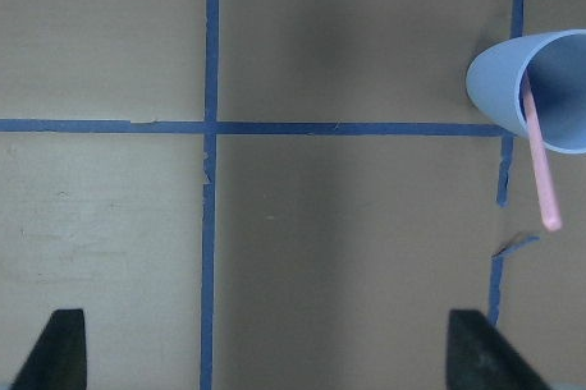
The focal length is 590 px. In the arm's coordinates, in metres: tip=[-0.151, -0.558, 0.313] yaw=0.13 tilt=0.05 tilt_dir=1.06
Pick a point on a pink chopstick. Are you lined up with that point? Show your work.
Pink chopstick: pixel (549, 205)
Where the gripper would land: (223, 151)
Offset right in the picture ≈ 0.195 m
Offset up in the picture ≈ -0.020 m
Picture right, in the arm's axes = (cos(yaw), sin(yaw)) = (cos(0.13), sin(0.13)) = (0.992, 0.130)
Picture up, in the arm's axes = (-sin(yaw), cos(yaw)) = (-0.130, 0.992)
Move = offset right × picture right + offset up × picture up = 0.195 × (0.992, 0.130) + (-0.020) × (-0.130, 0.992) = (0.196, 0.006) m
New position = tip + move = (-0.151, -0.558) + (0.196, 0.006) = (0.045, -0.552) m
Distance to move = √(0.196² + 0.006²) = 0.196 m
Lined up (within 0.02 m)? 0.196 ≥ 0.02, so no
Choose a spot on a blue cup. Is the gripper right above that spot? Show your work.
Blue cup: pixel (572, 64)
Where the gripper would land: (223, 151)
Offset right in the picture ≈ 0.253 m
Offset up in the picture ≈ 0.064 m
Picture right, in the arm's axes = (cos(yaw), sin(yaw)) = (cos(0.13), sin(0.13)) = (0.992, 0.130)
Picture up, in the arm's axes = (-sin(yaw), cos(yaw)) = (-0.130, 0.992)
Move = offset right × picture right + offset up × picture up = 0.253 × (0.992, 0.130) + 0.064 × (-0.130, 0.992) = (0.243, 0.096) m
New position = tip + move = (-0.151, -0.558) + (0.243, 0.096) = (0.092, -0.462) m
Distance to move = √(0.243² + 0.096²) = 0.261 m
Lined up (within 0.02 m)? 0.261 ≥ 0.02, so no
